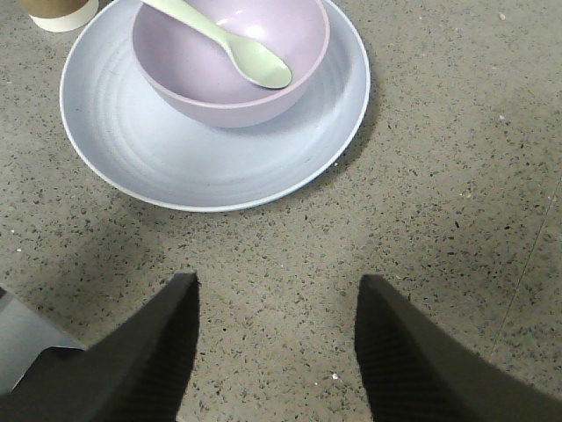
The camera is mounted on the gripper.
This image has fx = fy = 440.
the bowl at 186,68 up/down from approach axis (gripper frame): Up: 0.044 metres
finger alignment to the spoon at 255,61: Left: 0.017 metres and up: 0.048 metres
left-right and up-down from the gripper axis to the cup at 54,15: Left: 0.186 metres and up: 0.081 metres
